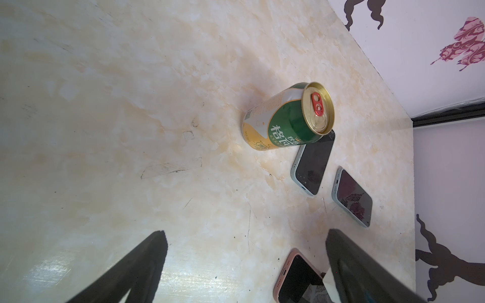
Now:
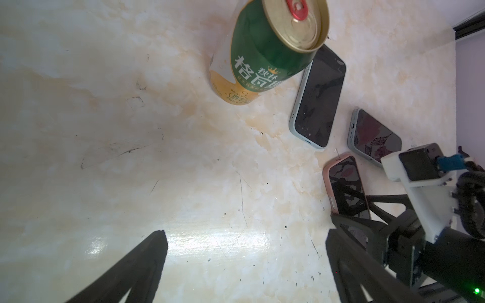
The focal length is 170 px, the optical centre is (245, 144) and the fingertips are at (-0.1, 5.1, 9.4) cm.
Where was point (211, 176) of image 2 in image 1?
[229, 203]
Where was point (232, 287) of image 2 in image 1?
out of view
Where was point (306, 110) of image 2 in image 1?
[304, 163]
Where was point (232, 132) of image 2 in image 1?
[249, 170]
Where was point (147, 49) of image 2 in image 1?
[203, 99]
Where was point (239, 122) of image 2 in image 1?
[256, 163]
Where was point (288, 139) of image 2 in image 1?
[288, 183]
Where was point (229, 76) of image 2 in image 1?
[263, 132]
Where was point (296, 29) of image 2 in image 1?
[316, 120]
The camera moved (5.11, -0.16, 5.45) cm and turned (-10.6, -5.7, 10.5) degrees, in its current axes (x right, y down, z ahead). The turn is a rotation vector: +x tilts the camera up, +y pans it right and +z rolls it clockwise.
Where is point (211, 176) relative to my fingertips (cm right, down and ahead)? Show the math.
In image 1: (229, 203)
Lens distortion: small
Corrected for the turn = (229, 203) rotated by (10.6, 5.7, -10.5) degrees = (254, 170)
Shift in x = 254 - 211 = 43 px
Pixels from centre = 254 - 245 = 9 px
Depth = (focal length × move right - pixels from centre × move ahead) / shift = (170 × 5.11 - 9 × 5.45) / 43 = (868.7 - 49.05) / 43 = 819.65 / 43 = 19.1 cm
Right of the camera ≈ -3.8 cm
Down from the camera ≈ 3.4 cm
Offset = (right, down, depth) - fingertips = (-3.8, 3.4, 19.1) - (-0.1, 5.1, 9.4) = (-3.7, -1.7, 9.7) cm
Between the fingers? no
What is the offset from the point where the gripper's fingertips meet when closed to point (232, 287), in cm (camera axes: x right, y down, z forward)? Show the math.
In image 1: out of view, so can't triangulate
Depth by eye ≈ 19.7 cm
Right of the camera ≈ -1.5 cm
Down from the camera ≈ 15.6 cm
Offset = (right, down, depth) - fingertips = (-1.5, 15.6, 19.7) - (-0.1, 5.1, 9.4) = (-1.4, 10.5, 10.3) cm
Between the fingers? no
